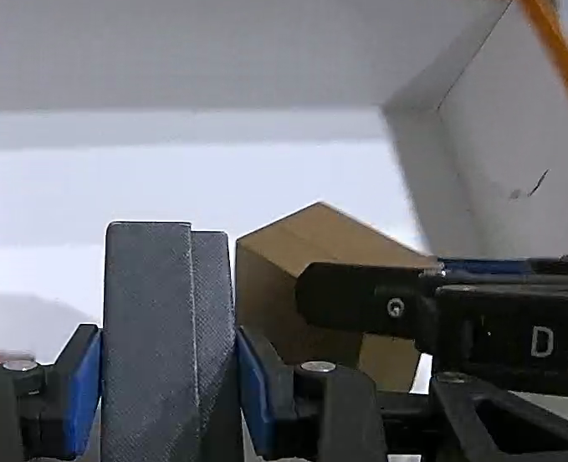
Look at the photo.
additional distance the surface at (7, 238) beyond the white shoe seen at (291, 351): no white shoe visible
dist the surface at (342, 175) to the surface at (314, 397): 23.2 cm
estimated depth of the dark grey textured box: 14.2 cm
